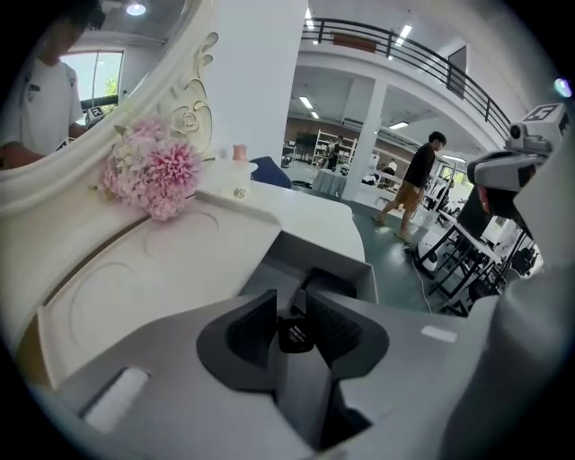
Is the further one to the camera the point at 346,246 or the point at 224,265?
the point at 346,246

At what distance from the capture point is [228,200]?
0.527ft

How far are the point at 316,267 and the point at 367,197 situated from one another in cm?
333.8

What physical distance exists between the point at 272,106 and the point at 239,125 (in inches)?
12.19

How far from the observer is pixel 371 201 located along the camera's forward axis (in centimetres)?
290.9

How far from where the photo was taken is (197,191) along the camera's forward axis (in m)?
0.170

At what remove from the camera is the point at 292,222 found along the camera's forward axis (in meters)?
0.298

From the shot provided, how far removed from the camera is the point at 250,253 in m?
0.116

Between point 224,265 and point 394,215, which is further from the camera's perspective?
point 394,215

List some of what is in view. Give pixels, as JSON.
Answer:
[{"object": "railed mezzanine", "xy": [405, 54]}]

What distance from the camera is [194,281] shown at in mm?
82

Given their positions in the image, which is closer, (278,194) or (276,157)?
(278,194)

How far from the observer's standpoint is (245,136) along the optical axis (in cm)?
43.4

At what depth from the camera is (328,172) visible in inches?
103.96

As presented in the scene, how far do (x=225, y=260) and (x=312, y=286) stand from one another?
0.350 ft

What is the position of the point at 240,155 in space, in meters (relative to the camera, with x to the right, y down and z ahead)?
(-0.149, -0.213, 0.364)

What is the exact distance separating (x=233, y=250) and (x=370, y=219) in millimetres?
2607

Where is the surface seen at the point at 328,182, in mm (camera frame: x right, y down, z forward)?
(797, -933, 2721)
